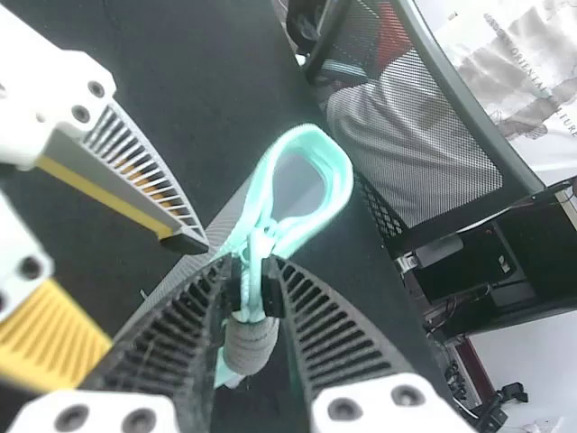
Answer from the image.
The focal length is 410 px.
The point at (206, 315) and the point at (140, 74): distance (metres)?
I'd say 0.365m.
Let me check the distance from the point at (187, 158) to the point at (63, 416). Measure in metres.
Estimated: 0.338m.
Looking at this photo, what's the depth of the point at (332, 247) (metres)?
The point at (332, 247) sits about 0.454m away.
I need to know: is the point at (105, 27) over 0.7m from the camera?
no
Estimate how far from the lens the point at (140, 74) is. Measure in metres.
0.398m or so.
